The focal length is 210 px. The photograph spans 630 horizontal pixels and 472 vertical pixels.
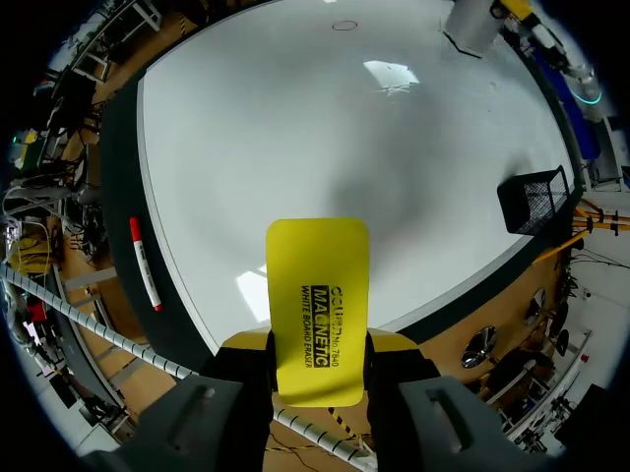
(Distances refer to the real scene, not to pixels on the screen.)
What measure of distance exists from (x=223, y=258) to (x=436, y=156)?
277mm

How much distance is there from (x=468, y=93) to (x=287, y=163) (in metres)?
0.292

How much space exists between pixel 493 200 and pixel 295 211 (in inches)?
10.45

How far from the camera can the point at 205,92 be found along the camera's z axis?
0.199m

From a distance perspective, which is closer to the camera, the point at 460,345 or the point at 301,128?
the point at 301,128

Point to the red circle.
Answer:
(346, 26)

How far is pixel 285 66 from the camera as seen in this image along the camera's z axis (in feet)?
0.639

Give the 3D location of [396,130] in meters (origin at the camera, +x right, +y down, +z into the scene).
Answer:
(0.087, -0.127, 0.202)

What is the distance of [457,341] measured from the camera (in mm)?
238

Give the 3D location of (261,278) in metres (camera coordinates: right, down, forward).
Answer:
(-0.065, 0.042, 0.221)

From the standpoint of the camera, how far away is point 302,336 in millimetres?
88

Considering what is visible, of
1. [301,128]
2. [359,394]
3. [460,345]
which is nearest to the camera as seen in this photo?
[359,394]

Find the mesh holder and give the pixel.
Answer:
(536,198)

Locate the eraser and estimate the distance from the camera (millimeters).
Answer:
[317, 306], 89 millimeters

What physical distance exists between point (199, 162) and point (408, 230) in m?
0.258

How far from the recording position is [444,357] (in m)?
0.241

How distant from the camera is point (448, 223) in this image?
0.212 m

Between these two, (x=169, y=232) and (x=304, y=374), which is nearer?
(x=304, y=374)

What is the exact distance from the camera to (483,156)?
201 millimetres

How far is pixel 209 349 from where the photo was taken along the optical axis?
23.5 centimetres
